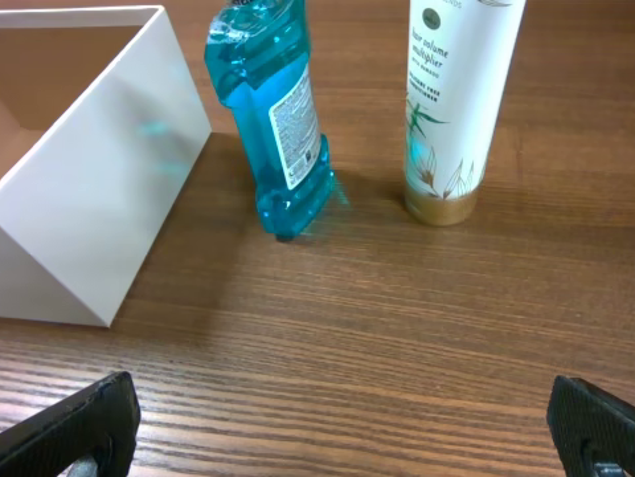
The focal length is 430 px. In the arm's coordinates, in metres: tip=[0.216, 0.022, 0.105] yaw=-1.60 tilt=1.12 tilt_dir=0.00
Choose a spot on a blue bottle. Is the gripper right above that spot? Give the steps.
Blue bottle: at (270, 113)
Spot straight below the gripper: below the image
Gap right in the image ~ -0.045 m
Gap up in the image ~ 0.149 m
Image right, in the arm's axes = (cos(yaw), sin(yaw)) = (cos(-1.60), sin(-1.60)) = (-0.029, -1.000)
Image up, in the arm's axes = (-sin(yaw), cos(yaw)) = (1.000, -0.029)
Move = gap right * image right + gap up * image up = -0.045 * (-0.029, -1.000) + 0.149 * (1.000, -0.029) = (0.150, 0.041) m
Goal = tip + move = (0.216, 0.022) + (0.150, 0.041) = (0.366, 0.063) m
Length of the move = sqrt(0.150**2 + 0.041**2) = 0.156 m
Lined up (within 0.02 m)? 0.156 >= 0.02, so no
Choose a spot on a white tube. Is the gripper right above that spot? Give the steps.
White tube: at (454, 100)
Spot straight below the gripper: below the image
Gap right in the image ~ 0.046 m
Gap up in the image ~ 0.150 m
Image right, in the arm's axes = (cos(yaw), sin(yaw)) = (cos(-1.60), sin(-1.60)) = (-0.029, -1.000)
Image up, in the arm's axes = (-sin(yaw), cos(yaw)) = (1.000, -0.029)
Move = gap right * image right + gap up * image up = 0.046 * (-0.029, -1.000) + 0.150 * (1.000, -0.029) = (0.149, -0.050) m
Goal = tip + move = (0.216, 0.022) + (0.149, -0.050) = (0.365, -0.028) m
Length of the move = sqrt(0.149**2 + (-0.050)**2) = 0.157 m
Lined up (within 0.02 m)? 0.157 >= 0.02, so no
